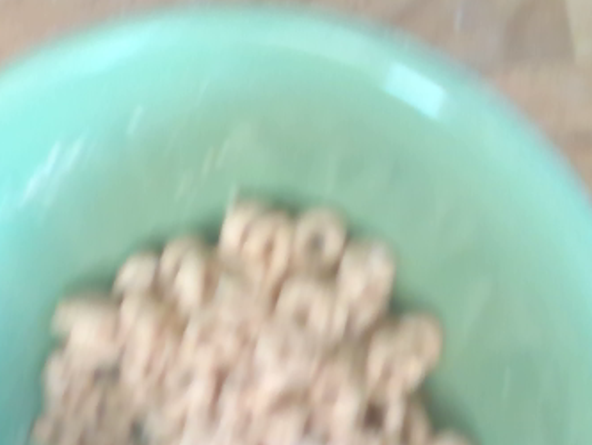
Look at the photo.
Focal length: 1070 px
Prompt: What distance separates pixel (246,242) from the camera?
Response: 23.3 cm

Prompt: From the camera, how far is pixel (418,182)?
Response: 21.0 cm

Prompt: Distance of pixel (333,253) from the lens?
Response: 23.2 cm

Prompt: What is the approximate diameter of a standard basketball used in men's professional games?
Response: A standard men's professional basketball is approximately 24 centimetres in diameter.

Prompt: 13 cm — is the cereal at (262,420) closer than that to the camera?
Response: no

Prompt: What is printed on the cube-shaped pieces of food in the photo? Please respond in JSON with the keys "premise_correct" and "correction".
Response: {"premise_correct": false, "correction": "The pieces of food are ring-shaped rather than cube-shaped, and no printing is visible on them."}

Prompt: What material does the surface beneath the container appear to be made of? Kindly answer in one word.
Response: Wood

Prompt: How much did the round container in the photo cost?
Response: The price of the container cannot be determined from the photo.

